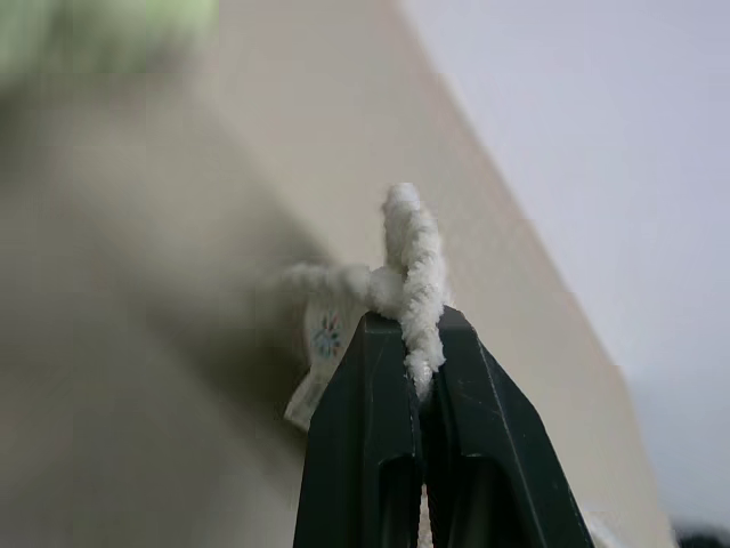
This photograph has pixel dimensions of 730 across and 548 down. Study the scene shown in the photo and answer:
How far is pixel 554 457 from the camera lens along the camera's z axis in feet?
0.20

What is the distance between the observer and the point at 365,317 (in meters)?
0.08

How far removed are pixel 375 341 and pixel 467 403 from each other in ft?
0.06

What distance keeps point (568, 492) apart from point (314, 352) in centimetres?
8.0

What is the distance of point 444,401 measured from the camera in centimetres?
6.4

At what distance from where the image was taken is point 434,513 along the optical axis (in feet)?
0.21

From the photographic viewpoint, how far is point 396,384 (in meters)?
0.07

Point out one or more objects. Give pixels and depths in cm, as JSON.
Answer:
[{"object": "small white tag", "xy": [322, 341], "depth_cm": 12.3}, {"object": "white corded edging", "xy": [413, 264], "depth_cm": 8.7}]

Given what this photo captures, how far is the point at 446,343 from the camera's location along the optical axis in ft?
0.24

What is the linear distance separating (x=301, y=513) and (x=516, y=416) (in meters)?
0.03

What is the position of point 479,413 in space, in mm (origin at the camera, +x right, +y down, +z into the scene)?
(16, 19, 62)

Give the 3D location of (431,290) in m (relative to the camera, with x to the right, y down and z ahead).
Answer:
(0.012, 0.003, 0.080)

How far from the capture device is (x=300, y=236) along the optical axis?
21.1 centimetres

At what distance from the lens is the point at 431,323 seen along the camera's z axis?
0.244ft
